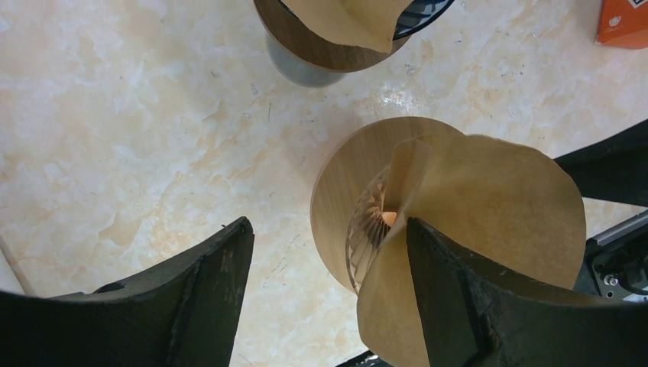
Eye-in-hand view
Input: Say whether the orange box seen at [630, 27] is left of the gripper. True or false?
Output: false
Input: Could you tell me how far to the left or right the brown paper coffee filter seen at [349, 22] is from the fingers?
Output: right: 0.7 cm
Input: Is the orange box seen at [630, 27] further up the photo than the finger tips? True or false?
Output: true
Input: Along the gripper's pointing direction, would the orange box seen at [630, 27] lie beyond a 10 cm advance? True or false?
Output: true
